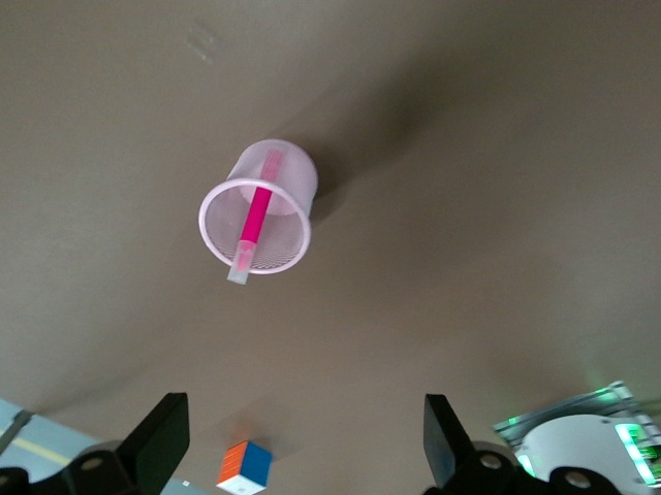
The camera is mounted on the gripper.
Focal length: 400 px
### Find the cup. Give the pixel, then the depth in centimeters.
<297, 169>, 34.0 centimetres

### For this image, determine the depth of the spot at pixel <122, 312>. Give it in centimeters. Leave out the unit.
51.9

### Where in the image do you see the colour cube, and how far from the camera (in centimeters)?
<245, 467>, 65.4 centimetres

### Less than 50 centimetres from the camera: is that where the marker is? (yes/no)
Yes

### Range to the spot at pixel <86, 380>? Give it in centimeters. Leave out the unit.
60.8

